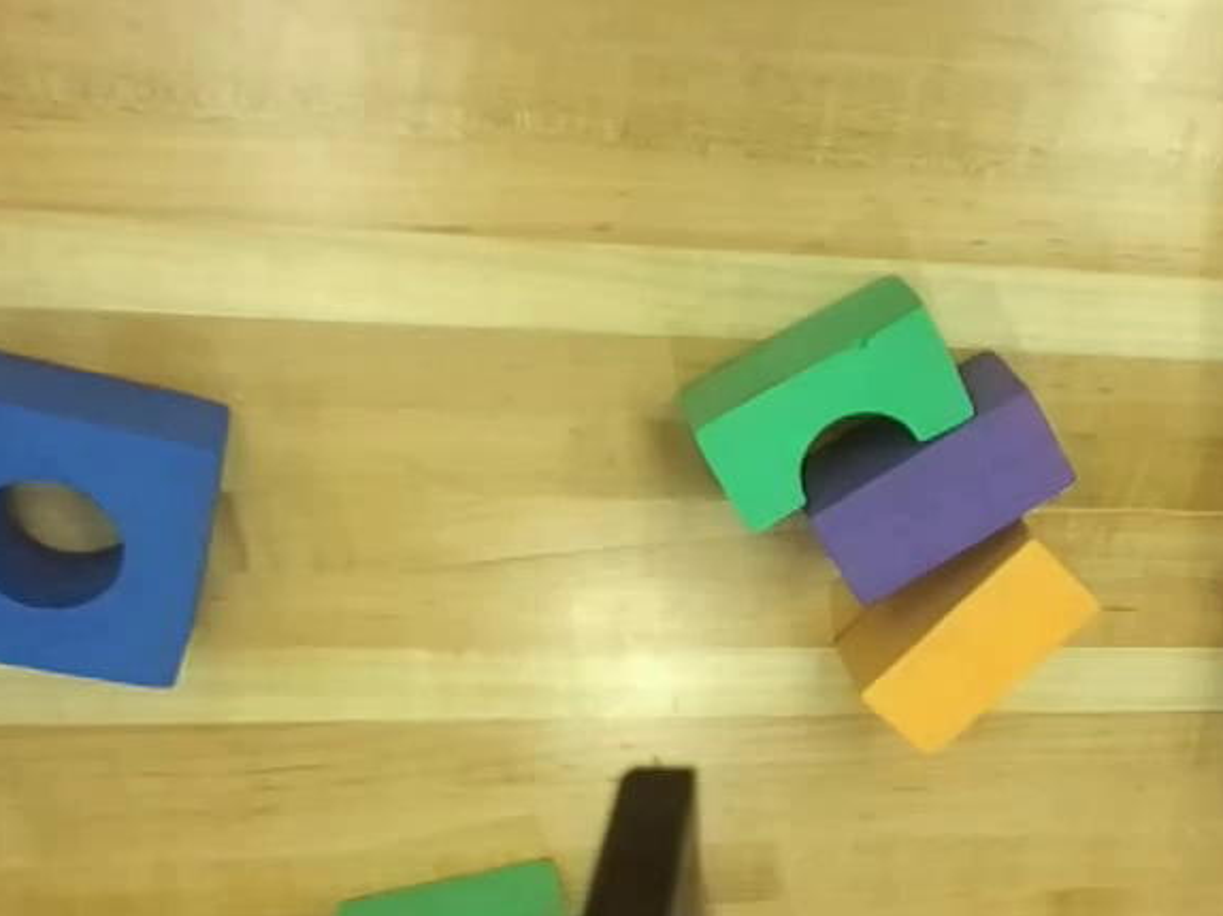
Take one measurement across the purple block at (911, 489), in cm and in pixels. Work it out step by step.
Real size ≈ 7.4 cm
Edge pixels: (824, 543), (1040, 411)
Size in the image = √((1040 - 824)² + (543 - 411)²) = 253 px
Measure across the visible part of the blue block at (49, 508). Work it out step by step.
Real size ≈ 8.3 cm
Edge pixels: (22, 665), (74, 369)
Size in the image = √((74 - 22)² + (665 - 369)²) = 301 px
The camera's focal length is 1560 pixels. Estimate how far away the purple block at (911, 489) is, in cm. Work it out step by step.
Depth = focal length × real size / size in the image = 1560 × 7.4 / 253 = 45.6 cm
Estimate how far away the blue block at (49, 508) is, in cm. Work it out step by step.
Depth = focal length × real size / size in the image = 1560 × 8.3 / 301 = 43.0 cm
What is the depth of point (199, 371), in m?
0.436
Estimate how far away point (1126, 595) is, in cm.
53.4
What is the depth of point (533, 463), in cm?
46.9
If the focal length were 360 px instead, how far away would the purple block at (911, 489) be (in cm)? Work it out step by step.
Depth = focal length × real size / size in the image = 360 × 7.4 / 253 = 10.5 cm
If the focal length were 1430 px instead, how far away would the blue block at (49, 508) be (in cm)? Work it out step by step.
Depth = focal length × real size / size in the image = 1430 × 8.3 / 301 = 39.4 cm
